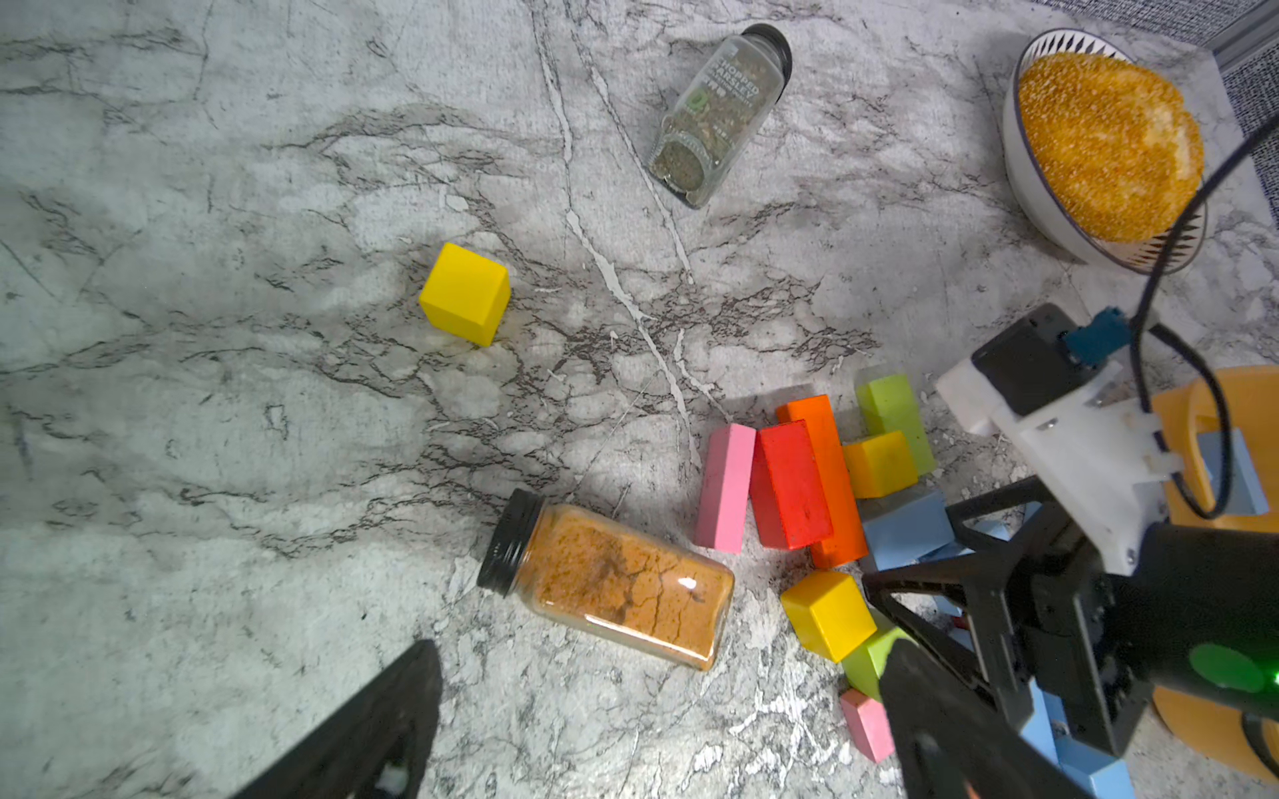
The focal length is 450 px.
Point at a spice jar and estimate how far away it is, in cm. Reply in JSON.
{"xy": [615, 585], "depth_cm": 18.3}
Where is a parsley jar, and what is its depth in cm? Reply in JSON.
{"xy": [721, 114], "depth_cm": 24.4}
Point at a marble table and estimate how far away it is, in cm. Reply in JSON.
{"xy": [208, 483], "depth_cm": 18.5}
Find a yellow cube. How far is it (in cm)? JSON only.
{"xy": [464, 293], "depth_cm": 20.0}
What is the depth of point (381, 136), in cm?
23.2
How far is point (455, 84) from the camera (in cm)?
24.8
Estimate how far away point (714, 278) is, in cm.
27.0
